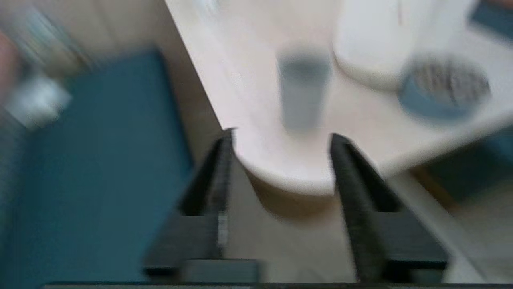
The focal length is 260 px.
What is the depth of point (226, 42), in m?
0.649
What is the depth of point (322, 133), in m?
0.434
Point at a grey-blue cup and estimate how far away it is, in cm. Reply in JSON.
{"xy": [303, 64], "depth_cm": 39.3}
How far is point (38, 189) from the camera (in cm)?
74.0
